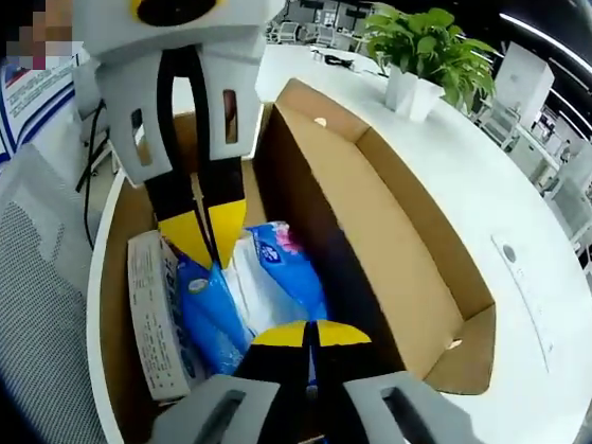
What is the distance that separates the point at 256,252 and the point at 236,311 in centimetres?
4.5

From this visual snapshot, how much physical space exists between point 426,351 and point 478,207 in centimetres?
35.2

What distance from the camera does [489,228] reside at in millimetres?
282

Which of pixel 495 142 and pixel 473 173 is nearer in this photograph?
pixel 473 173

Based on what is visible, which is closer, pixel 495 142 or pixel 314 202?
pixel 314 202

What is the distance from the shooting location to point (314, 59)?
2.787 ft

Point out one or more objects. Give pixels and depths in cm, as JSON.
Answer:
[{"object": "blue soft pack", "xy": [250, 290], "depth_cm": 13.6}]

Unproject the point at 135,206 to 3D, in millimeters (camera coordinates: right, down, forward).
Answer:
(-143, -14, 160)

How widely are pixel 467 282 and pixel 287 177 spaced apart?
0.709 ft

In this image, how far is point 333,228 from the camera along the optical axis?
0.143 meters

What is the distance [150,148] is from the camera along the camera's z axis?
0.273ft

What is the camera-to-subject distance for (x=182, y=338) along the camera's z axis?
11.8cm

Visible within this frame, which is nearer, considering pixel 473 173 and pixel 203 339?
pixel 203 339

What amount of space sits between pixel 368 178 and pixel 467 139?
0.581 m

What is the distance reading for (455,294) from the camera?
18.4 cm

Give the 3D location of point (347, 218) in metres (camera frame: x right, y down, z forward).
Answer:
(0.034, -0.002, 0.145)

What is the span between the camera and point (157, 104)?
7.5 centimetres

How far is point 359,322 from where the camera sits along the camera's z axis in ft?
0.389
